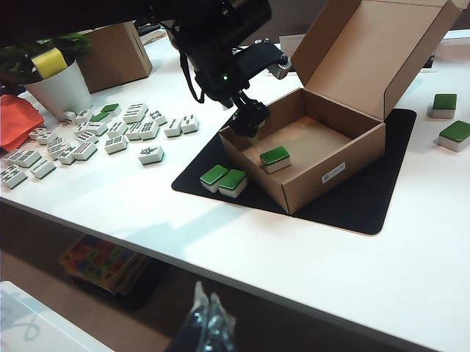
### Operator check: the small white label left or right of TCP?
Right

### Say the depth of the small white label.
Around 48.6 cm

